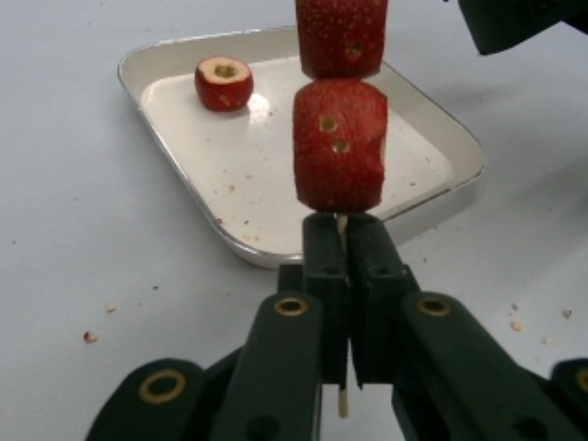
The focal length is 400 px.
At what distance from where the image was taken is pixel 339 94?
0.275 ft

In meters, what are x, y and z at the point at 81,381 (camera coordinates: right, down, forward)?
(-0.064, 0.048, 0.120)

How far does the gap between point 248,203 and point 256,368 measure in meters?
0.121

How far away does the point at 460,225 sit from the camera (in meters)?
0.193

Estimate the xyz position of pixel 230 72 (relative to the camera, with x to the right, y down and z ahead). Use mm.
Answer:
(-33, -77, 208)

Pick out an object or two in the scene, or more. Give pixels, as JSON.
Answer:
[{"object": "thin wooden skewer", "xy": [340, 401]}]

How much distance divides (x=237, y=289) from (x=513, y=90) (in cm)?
26.9

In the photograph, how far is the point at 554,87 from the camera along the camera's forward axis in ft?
1.036

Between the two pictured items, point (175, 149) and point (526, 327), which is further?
point (175, 149)

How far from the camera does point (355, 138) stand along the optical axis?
3.32 inches

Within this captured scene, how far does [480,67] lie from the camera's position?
0.313 metres

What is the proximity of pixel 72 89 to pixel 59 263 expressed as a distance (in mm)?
106

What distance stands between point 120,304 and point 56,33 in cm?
18.4

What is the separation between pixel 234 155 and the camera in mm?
190

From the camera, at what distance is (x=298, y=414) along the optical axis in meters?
0.048

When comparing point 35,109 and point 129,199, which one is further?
point 35,109

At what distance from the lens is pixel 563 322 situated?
0.548 feet

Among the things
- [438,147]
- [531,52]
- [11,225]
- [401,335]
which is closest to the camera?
[401,335]
